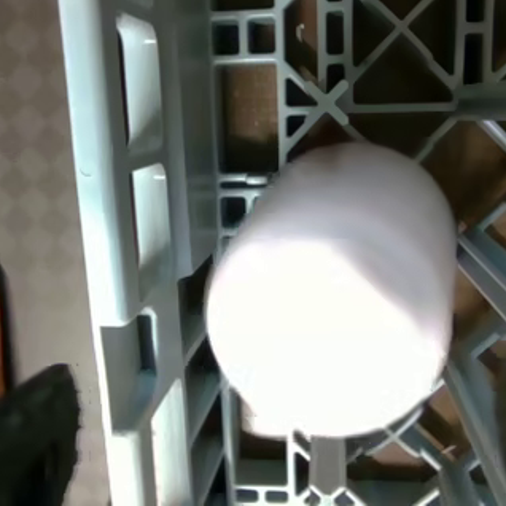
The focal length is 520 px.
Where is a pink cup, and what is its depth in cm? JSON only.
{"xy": [338, 291], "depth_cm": 11.1}
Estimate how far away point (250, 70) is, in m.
0.208
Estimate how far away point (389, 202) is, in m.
0.133
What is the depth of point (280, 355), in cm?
11.8
